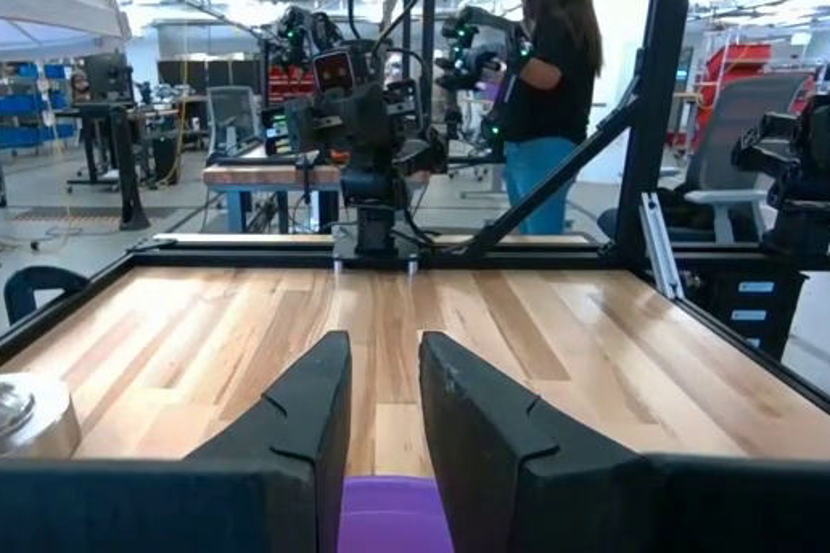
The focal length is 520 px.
Query: How much left-right adjustment before the fingers are lined up with the purple cup (centimeters)? Digits only. Count right as positive.
Result: +0.7
Query: how much further forward from the fingertips to the purple cup
Use centimeters. Digits only.
Result: 4.6
Query: Seen from my wrist camera, is the purple cup above or below my line, and how far (centimeters)? Digits only. Use signs: + is up.
Result: -9.2
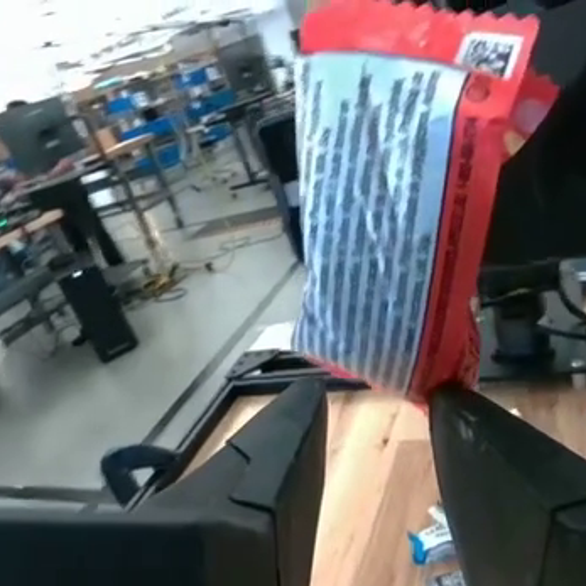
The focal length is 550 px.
Query: How much left-right adjustment before the fingers are lined up with the wrapper at 426,100 (centimeters)? Digits only. Count right as positive.
Result: +0.2
Query: Seen from my wrist camera, is the wrapper at 426,100 above or below my line, and how far (centimeters)? Digits only. Count up as positive.
Result: +5.6
